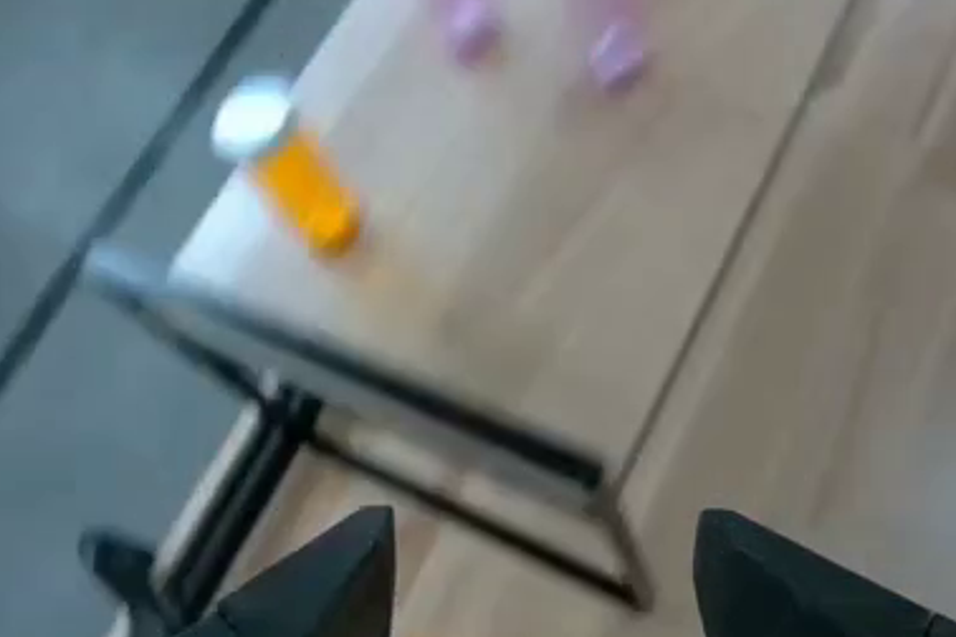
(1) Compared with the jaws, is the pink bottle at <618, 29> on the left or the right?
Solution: Relative to my fingers, the pink bottle at <618, 29> is on my right.
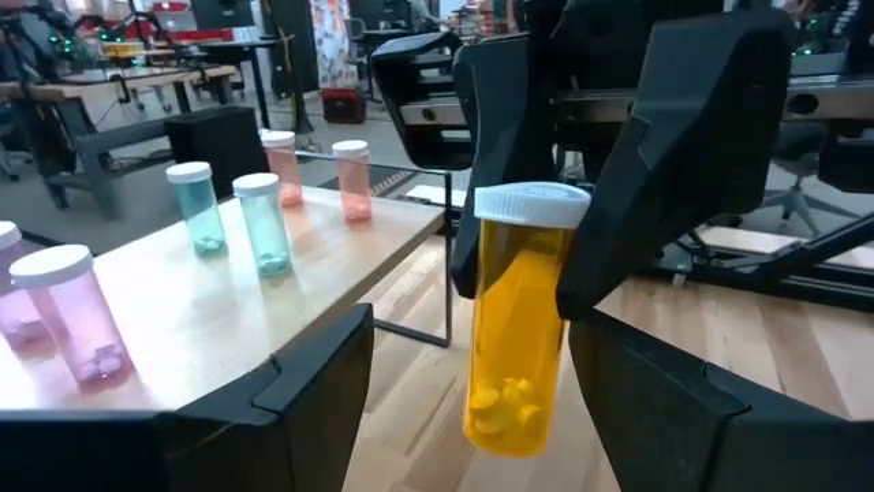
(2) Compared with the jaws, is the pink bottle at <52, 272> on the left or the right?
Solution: Relative to my fingers, the pink bottle at <52, 272> is on my left.
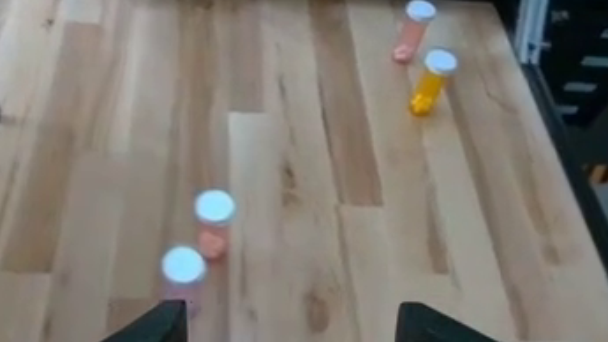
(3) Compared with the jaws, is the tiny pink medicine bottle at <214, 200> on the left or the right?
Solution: Relative to my fingers, the tiny pink medicine bottle at <214, 200> is on my left.
